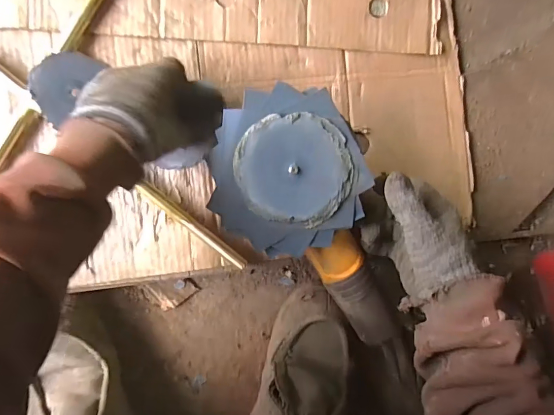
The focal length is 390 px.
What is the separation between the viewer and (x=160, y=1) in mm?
448

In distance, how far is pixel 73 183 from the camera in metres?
0.29

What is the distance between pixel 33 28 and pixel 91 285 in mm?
304

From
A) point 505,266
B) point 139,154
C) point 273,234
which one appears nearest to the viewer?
point 139,154

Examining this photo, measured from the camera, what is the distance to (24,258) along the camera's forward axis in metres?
0.26

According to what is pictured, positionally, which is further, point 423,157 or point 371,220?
point 423,157

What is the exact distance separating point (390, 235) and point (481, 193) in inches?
6.35

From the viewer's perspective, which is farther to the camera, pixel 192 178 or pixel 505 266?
pixel 505 266

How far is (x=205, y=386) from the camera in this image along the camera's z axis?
21.37 inches

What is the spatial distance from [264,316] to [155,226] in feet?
0.64

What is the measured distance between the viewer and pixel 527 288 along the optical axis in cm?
56.3

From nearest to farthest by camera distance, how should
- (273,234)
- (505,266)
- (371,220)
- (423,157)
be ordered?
1. (273,234)
2. (371,220)
3. (423,157)
4. (505,266)

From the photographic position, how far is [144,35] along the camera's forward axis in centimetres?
45.2

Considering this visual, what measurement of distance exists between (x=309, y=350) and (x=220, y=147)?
288 millimetres

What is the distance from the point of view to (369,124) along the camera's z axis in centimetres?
49.8

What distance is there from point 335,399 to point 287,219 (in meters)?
0.26

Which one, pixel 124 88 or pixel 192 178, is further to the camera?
pixel 192 178

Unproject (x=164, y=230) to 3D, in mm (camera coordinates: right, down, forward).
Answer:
(-138, 28, 475)

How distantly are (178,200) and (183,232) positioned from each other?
4.0 centimetres

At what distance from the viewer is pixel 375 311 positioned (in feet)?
1.50

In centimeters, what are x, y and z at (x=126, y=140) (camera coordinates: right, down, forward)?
(-12.9, -5.7, 32.9)

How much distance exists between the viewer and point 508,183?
52.2 centimetres

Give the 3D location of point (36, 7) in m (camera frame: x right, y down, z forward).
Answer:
(-0.272, -0.225, 0.432)
